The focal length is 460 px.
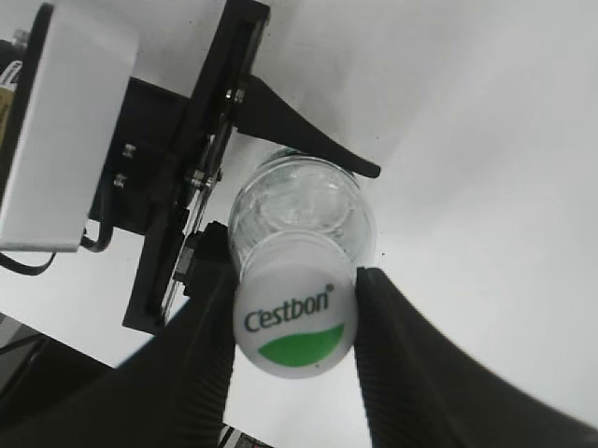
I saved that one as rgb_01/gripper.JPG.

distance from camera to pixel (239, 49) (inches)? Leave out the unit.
8.4
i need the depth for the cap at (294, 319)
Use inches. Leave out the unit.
4.6
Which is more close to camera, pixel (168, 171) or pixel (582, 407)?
pixel (168, 171)
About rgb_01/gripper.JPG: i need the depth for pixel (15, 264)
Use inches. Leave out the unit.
10.6
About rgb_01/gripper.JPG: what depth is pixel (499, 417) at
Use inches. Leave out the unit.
2.4
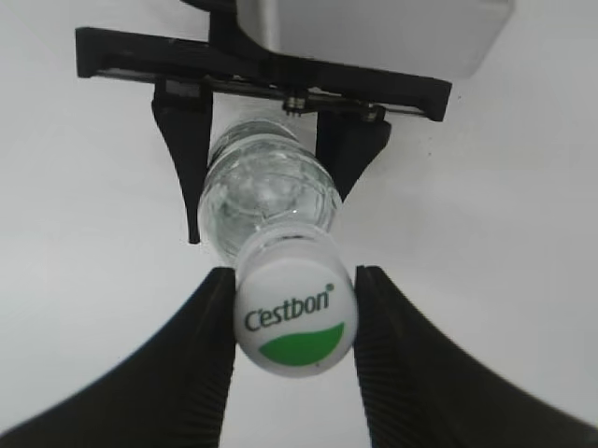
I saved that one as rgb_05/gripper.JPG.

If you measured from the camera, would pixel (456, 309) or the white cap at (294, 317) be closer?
white cap at (294, 317)
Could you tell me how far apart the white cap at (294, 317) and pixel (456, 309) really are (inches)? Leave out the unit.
11.5
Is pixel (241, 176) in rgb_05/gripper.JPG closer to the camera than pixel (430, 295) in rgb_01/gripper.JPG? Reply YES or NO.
YES
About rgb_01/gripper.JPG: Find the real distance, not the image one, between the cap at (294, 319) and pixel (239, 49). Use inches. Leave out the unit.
5.6
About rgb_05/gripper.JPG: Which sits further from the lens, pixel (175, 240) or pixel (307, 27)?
pixel (175, 240)
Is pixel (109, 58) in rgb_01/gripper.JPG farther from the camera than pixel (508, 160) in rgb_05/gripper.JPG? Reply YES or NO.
NO
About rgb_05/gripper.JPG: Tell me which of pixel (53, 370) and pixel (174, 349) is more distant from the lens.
pixel (53, 370)
